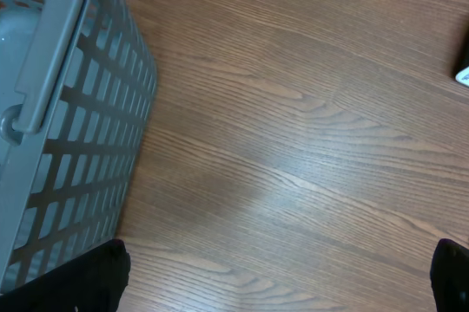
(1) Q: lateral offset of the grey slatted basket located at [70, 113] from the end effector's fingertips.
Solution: 13.5 centimetres to the left.
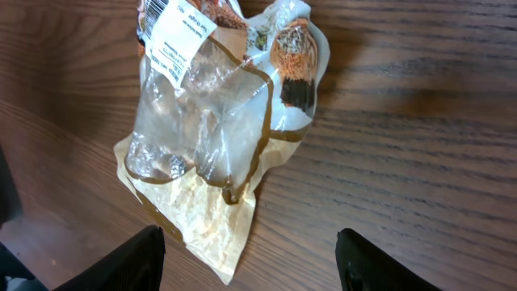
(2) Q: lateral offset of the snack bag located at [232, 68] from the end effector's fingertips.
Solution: 1.2 centimetres to the left.
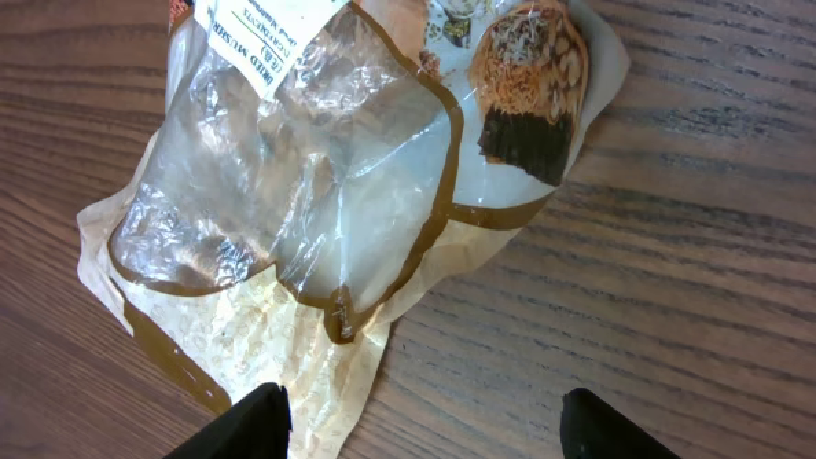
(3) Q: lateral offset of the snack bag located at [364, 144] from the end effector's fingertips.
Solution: 2.0 centimetres to the left.
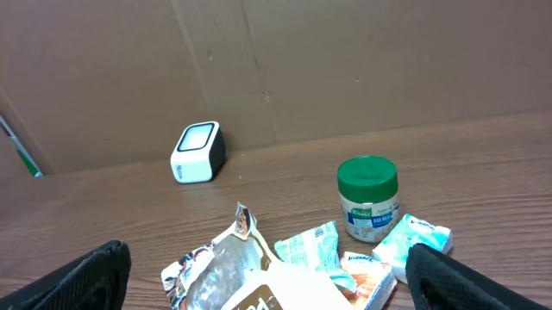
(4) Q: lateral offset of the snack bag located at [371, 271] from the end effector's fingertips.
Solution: 9.3 centimetres to the right.
